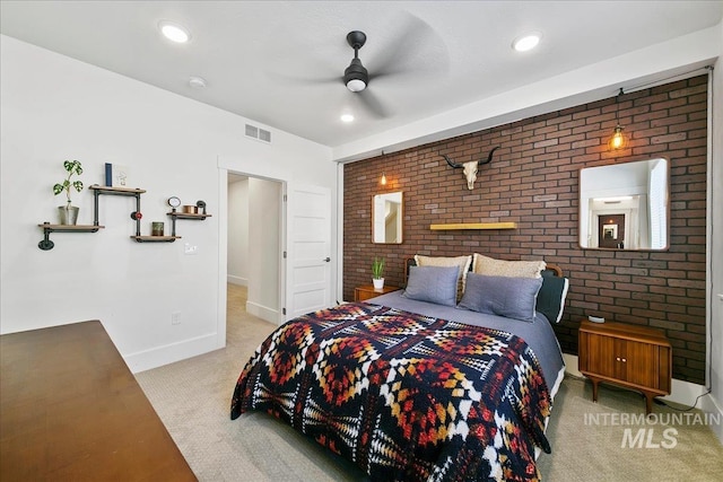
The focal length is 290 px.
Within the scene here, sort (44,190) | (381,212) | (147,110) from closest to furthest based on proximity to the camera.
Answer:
(44,190), (147,110), (381,212)

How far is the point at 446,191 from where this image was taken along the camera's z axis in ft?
12.2

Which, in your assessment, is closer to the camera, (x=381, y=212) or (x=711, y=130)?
(x=711, y=130)

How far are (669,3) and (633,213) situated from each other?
1.47 m

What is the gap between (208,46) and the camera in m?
2.30

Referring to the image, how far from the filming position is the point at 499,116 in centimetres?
304

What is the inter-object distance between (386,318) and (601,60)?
279 centimetres

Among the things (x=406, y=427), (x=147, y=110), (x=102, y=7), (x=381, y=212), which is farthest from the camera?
(x=381, y=212)

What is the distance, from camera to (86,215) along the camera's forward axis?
255 centimetres

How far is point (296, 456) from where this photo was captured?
5.90ft

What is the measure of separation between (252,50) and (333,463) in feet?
9.85

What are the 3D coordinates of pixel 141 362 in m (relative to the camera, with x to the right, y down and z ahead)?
(-2.15, 1.20, 2.86)

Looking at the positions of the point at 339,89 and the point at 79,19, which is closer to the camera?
the point at 79,19

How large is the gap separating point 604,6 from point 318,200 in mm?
3607

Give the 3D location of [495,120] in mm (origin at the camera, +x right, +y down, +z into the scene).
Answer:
(1434, -1295, 3129)

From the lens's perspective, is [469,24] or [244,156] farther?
[244,156]

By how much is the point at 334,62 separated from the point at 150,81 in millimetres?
1858

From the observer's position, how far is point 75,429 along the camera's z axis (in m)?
0.75

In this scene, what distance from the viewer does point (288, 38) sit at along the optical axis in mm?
2193

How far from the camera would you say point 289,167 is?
4152 millimetres

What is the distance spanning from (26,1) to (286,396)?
307 cm

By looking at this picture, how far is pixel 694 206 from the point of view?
7.43 ft

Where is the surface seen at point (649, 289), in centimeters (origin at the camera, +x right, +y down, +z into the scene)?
(241, 41, 245)
